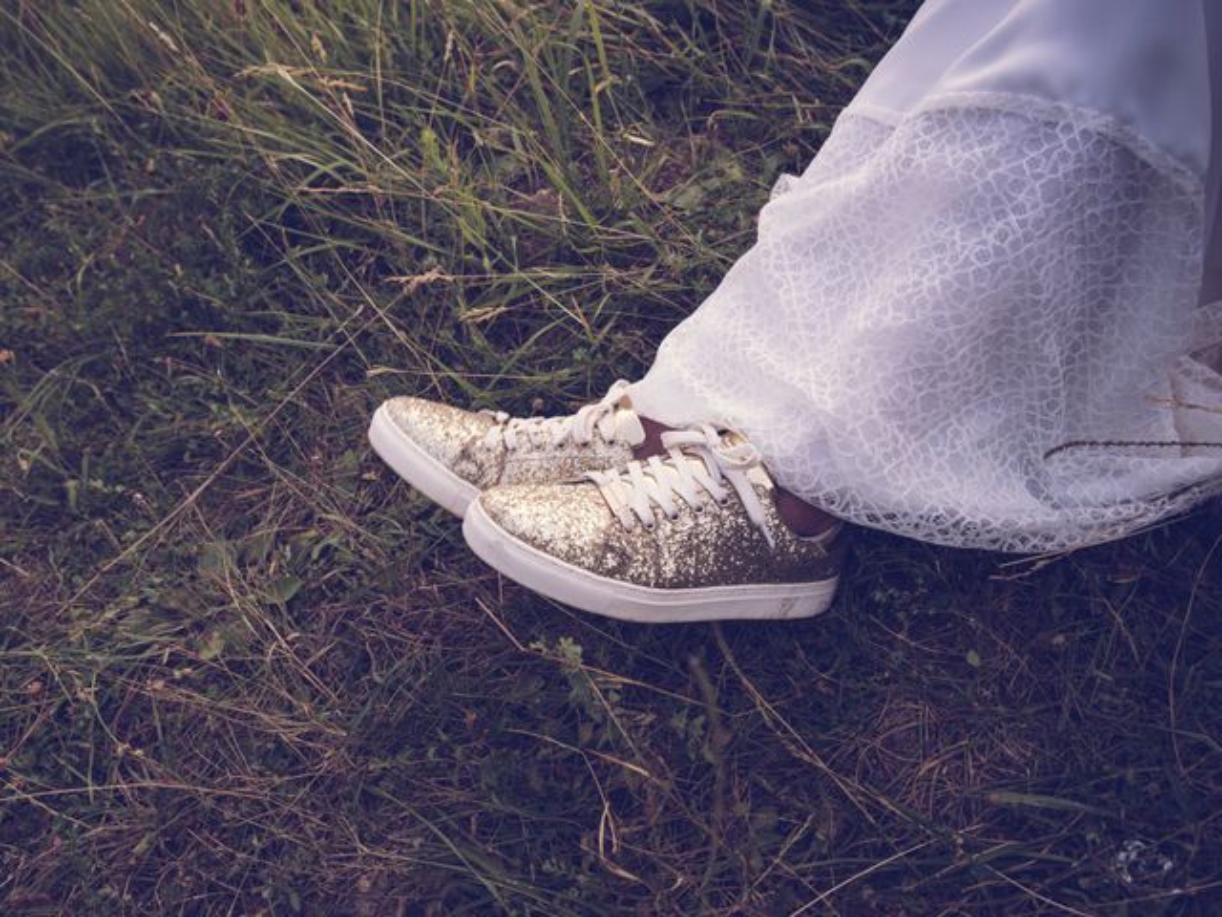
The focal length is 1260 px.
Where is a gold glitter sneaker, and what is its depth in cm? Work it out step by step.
Location: (661, 537)
Edges: (463, 526), (841, 549)
Span in the image = √((841 − 463)² + (549 − 526)²) = 379 px
True span ≈ 25.1 cm
Depth = focal length × true span / span in the image = 1260 × 25.1 / 379 = 83.4 cm
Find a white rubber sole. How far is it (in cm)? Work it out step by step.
Location: (638, 597)
Edges: (470, 547), (821, 612)
Span in the image = √((821 − 470)² + (612 − 547)²) = 357 px
True span ≈ 23.6 cm
Depth = focal length × true span / span in the image = 1260 × 23.6 / 357 = 83.3 cm
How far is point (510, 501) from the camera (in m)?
0.831
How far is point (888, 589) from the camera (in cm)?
89.7
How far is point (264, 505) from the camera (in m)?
0.954
